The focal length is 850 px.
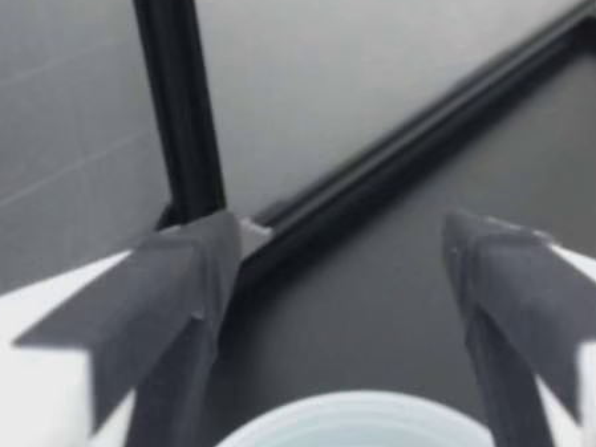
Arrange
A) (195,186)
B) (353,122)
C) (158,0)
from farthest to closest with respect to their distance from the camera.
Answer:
(353,122) > (195,186) > (158,0)

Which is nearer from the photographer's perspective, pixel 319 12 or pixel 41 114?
pixel 41 114

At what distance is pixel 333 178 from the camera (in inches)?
19.99

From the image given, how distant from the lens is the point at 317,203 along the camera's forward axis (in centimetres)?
48.8

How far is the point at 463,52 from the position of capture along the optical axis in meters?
0.586

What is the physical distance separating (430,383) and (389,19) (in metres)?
0.234

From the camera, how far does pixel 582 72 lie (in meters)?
0.618

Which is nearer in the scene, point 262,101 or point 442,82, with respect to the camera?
point 262,101

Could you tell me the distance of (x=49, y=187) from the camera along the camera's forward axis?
386mm

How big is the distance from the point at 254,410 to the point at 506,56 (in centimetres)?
36.1

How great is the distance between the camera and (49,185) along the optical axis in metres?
0.386

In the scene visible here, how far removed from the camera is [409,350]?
40.2cm

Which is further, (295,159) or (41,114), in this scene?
(295,159)

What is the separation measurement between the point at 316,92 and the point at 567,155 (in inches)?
6.60

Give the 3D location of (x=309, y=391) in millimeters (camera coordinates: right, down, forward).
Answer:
(6, 77, 389)

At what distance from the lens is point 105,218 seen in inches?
16.44

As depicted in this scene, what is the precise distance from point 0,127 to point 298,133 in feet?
0.581

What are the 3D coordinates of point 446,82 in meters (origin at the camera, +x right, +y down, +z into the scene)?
(0.103, -0.098, 0.582)

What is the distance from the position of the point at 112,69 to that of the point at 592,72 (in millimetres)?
383

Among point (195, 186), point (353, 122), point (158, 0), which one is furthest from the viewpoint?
point (353, 122)

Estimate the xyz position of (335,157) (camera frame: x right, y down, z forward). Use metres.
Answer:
(0.023, -0.041, 0.517)

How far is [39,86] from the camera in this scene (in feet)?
1.191

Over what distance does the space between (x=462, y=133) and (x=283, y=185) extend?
14.5cm
